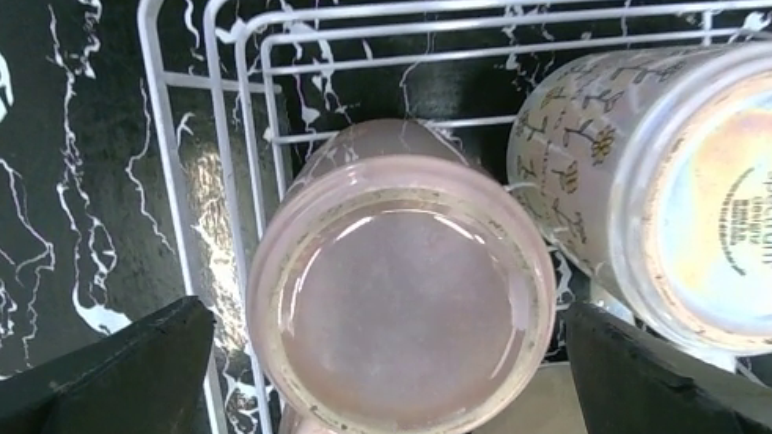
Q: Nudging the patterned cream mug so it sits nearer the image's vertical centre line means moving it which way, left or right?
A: left
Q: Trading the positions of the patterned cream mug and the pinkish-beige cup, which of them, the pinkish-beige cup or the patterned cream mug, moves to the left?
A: the patterned cream mug
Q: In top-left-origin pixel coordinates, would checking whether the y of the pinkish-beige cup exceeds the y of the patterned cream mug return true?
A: yes
